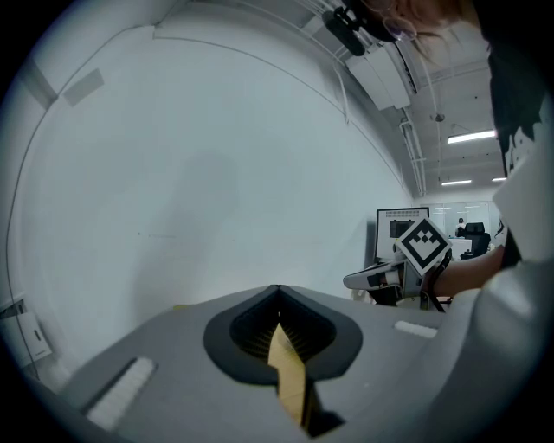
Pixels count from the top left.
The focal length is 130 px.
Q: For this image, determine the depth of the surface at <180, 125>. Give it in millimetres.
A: The depth is 360 millimeters.
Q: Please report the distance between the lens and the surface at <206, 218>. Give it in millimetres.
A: The camera is 424 millimeters from the surface at <206, 218>.
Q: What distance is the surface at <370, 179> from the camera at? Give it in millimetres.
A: Close to 1134 millimeters.
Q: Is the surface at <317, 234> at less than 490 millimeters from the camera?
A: no
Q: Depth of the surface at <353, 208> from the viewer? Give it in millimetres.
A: Looks like 898 millimeters.
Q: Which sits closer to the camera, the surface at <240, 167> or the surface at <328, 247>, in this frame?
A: That would be the surface at <240, 167>.
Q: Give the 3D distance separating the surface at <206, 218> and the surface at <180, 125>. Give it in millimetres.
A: About 380 millimeters.
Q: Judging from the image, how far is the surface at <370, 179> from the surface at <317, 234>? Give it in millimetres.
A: Looks like 1001 millimeters.
